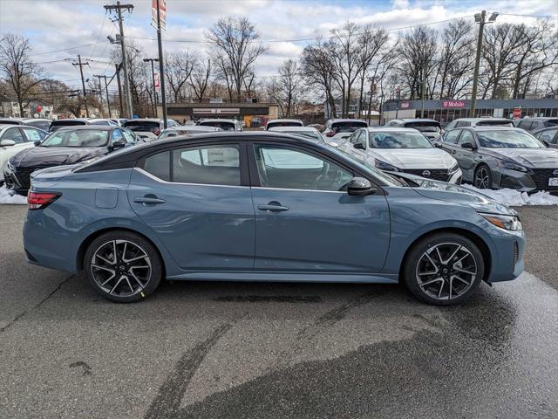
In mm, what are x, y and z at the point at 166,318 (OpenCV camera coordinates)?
(-973, 943, 3297)

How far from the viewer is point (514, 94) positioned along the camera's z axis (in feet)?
202

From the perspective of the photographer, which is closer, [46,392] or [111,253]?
[46,392]

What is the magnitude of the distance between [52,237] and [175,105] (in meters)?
62.4

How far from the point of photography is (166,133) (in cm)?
1082

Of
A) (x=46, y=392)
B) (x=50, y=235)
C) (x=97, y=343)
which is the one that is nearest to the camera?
(x=46, y=392)

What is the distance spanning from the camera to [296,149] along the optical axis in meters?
3.50

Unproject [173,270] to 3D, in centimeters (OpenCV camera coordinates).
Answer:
(-98, 56, 350)

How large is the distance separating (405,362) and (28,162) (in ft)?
27.7

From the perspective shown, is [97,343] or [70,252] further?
[70,252]

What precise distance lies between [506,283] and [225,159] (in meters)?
3.23

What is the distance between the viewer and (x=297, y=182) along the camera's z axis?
3.47 m

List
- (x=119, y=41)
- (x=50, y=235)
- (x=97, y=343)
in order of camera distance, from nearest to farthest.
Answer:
1. (x=97, y=343)
2. (x=50, y=235)
3. (x=119, y=41)

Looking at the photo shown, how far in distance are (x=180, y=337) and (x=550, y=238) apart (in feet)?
18.0

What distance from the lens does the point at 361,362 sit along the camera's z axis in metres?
2.72

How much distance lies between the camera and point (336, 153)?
3.50m

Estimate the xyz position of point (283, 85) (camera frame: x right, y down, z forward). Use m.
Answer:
(0.96, -24.72, 76.06)

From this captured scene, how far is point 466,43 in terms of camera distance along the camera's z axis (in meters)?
60.4

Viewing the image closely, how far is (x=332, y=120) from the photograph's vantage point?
1756cm

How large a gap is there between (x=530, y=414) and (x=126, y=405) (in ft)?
7.84

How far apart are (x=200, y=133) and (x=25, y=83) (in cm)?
6091

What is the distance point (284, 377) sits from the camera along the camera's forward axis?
2555 mm
